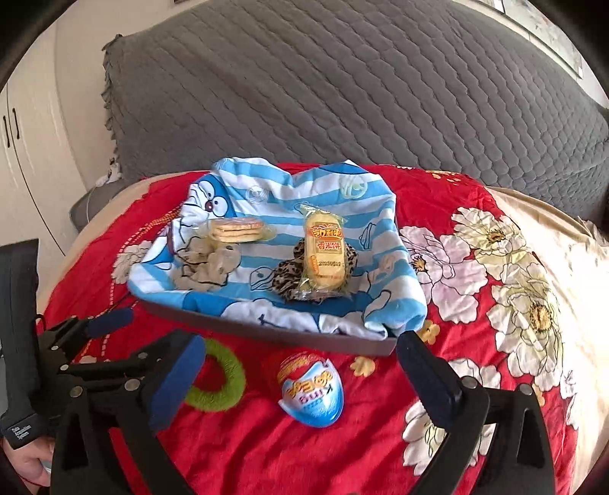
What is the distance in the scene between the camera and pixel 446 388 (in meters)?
0.063

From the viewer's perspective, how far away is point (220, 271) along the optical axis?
0.801 ft

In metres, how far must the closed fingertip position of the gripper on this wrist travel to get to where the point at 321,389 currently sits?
0.059

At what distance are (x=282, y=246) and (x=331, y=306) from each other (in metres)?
0.118

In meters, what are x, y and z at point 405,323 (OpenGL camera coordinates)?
(0.075, -0.042, -0.156)

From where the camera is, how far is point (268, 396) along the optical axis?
0.592ft

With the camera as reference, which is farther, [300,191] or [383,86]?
[383,86]

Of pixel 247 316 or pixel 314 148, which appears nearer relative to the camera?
pixel 247 316

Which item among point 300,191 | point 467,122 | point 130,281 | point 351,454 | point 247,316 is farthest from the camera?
point 467,122

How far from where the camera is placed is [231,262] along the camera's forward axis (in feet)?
0.856

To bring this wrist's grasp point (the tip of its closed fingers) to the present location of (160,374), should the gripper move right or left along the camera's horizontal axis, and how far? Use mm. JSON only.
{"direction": "left", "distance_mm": 55}

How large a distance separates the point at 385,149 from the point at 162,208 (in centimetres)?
52.7

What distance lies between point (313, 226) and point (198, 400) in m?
0.204

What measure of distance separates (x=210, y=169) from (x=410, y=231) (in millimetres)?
556

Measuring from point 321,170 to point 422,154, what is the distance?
0.362m

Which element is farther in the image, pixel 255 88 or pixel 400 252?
pixel 255 88

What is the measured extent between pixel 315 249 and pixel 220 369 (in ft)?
0.490

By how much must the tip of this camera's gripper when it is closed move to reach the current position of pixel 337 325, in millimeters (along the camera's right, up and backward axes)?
(26, -10, -49)

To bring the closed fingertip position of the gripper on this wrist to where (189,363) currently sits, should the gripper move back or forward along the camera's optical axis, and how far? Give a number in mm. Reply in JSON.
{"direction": "back", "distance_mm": 40}

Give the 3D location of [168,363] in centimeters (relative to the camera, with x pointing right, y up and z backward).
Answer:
(-5.4, -3.9, -7.7)

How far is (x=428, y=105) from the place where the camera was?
40.6cm

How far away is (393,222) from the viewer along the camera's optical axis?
0.256m

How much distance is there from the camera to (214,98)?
46.5cm

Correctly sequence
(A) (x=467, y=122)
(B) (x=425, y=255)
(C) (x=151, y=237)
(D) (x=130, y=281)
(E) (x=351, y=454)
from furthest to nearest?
(A) (x=467, y=122) > (C) (x=151, y=237) > (B) (x=425, y=255) > (D) (x=130, y=281) > (E) (x=351, y=454)

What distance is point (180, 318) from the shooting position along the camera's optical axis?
0.756 ft

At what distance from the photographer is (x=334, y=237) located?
9.17 inches

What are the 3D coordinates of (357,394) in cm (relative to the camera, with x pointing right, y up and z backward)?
(4.7, -10.9, -17.4)
